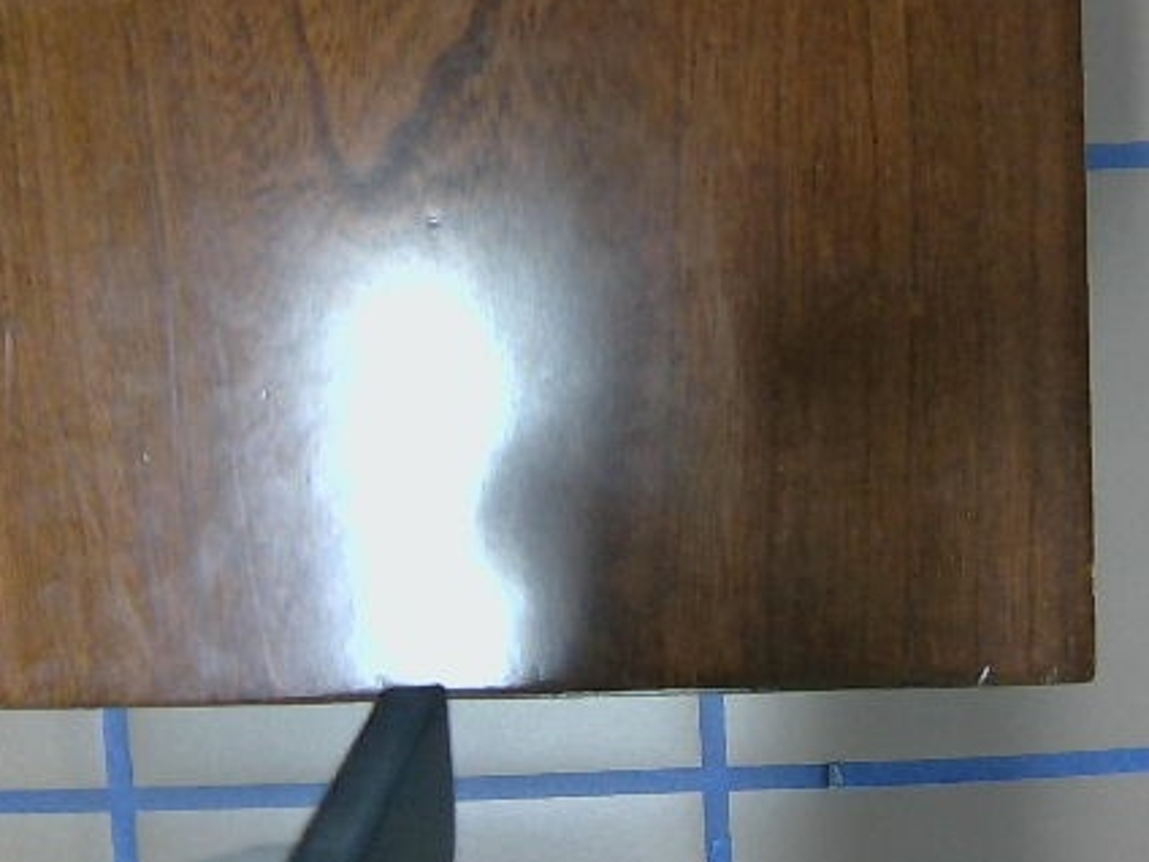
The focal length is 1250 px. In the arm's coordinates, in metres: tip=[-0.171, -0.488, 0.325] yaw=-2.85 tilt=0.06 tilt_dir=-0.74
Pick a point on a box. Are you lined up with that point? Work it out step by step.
Box: pixel (502, 145)
Going straight down, the gripper lands at: (797, 480)
Gap right in the image ≈ -0.065 m
Gap up in the image ≈ 0.076 m
Image right, in the arm's axes = (cos(yaw), sin(yaw)) = (cos(-2.85), sin(-2.85)) = (-0.958, -0.287)
Image up, in the arm's axes = (-sin(yaw), cos(yaw)) = (0.287, -0.958)
Move = gap right × image right + gap up × image up = -0.065 × (-0.958, -0.287) + 0.076 × (0.287, -0.958) = (0.084, -0.054) m
Target = tip + move = (-0.171, -0.488) + (0.084, -0.054) = (-0.087, -0.542) m
Length of the move = √(0.084² + (-0.054)²) = 0.100 m
Lined up (within 0.02 m)? 0.100 ≥ 0.02, so no
